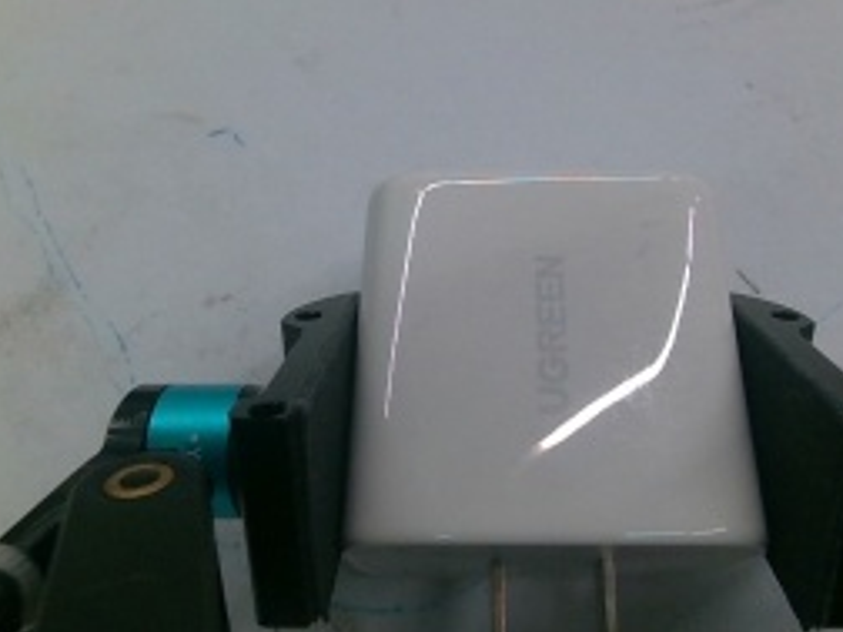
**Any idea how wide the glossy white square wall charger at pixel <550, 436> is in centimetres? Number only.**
4.4

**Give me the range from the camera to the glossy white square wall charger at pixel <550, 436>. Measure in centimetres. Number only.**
8.0

